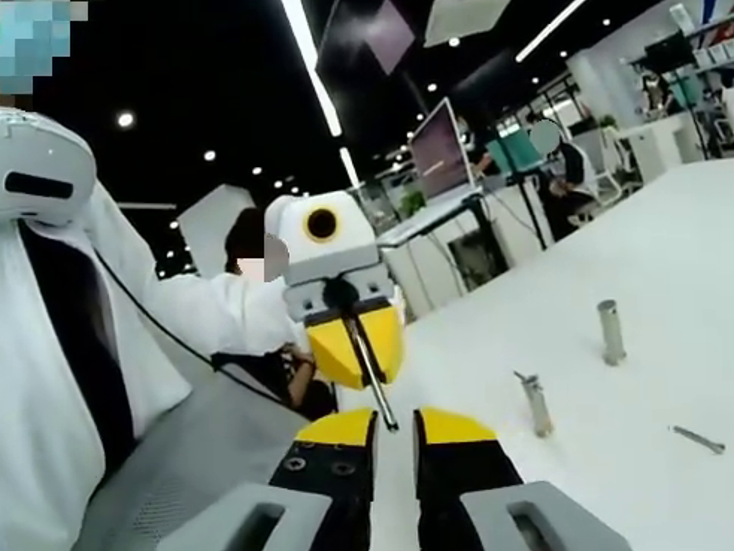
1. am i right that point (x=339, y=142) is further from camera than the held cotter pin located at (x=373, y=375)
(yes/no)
Yes.
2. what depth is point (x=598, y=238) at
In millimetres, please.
518 millimetres.
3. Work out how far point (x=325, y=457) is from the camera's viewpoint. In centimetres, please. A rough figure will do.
8 centimetres.
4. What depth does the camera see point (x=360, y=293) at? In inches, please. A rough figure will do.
8 inches.
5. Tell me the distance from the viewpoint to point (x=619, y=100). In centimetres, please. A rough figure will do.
343 centimetres.
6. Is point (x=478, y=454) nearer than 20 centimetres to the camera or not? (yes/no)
Yes.
